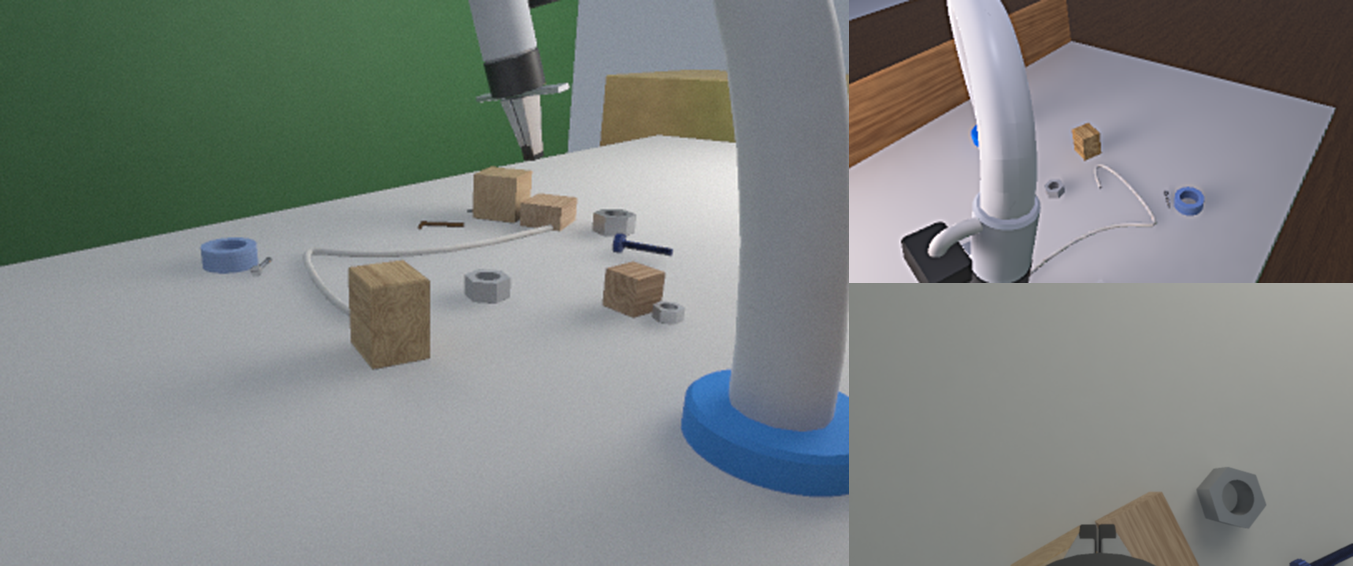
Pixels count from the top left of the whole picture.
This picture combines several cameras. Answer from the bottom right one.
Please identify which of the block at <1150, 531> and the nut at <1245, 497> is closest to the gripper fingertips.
The block.
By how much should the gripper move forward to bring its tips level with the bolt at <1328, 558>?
~7.1 cm.
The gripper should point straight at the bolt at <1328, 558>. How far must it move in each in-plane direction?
Right by 17.1 cm, then down by 4.5 cm.
